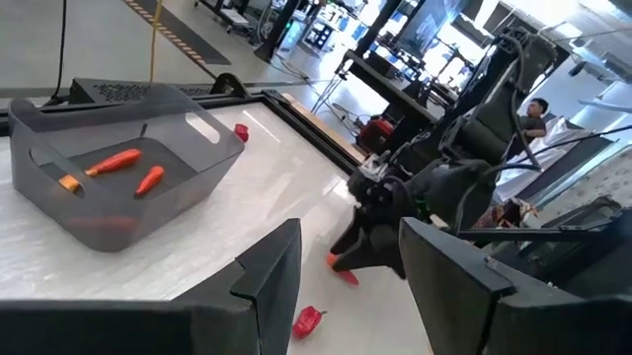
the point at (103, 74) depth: 6.8 feet
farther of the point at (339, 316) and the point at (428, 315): the point at (339, 316)
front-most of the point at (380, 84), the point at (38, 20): the point at (380, 84)
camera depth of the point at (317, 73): 15.4 feet
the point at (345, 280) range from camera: 1.5 feet
